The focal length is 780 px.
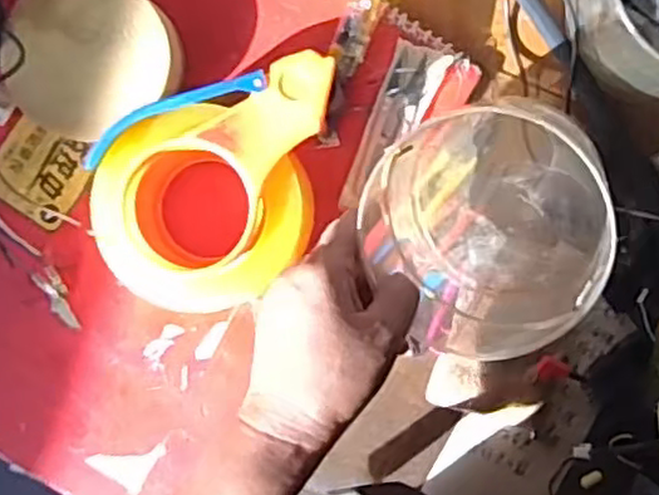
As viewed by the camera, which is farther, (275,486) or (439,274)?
(439,274)

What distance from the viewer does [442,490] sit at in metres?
0.512

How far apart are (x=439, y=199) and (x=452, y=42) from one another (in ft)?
0.349

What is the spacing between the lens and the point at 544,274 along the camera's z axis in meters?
0.502

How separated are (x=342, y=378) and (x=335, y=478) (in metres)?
0.188

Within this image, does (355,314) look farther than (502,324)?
No

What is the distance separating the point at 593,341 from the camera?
508 mm

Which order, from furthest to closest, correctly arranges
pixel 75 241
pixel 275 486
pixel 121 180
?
pixel 75 241, pixel 121 180, pixel 275 486

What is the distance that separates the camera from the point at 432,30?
51.5 cm

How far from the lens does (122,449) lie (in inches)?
21.03

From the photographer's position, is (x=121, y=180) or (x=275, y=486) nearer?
(x=275, y=486)

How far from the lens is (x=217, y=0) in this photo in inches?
20.58

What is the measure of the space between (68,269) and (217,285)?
0.118 m

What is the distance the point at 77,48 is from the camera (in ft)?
1.640

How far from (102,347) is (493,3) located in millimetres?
343

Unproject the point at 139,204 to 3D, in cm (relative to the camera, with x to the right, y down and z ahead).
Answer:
(-11.1, -2.6, 50.4)

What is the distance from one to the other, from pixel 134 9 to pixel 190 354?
8.53 inches

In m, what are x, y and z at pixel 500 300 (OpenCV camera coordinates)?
(0.113, 0.035, 0.502)

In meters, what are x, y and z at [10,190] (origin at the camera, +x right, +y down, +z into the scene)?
(-0.190, -0.035, 0.524)

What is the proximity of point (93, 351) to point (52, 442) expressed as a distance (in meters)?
0.066

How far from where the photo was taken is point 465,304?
0.504m

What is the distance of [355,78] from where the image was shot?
508mm

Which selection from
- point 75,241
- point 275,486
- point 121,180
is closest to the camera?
point 275,486
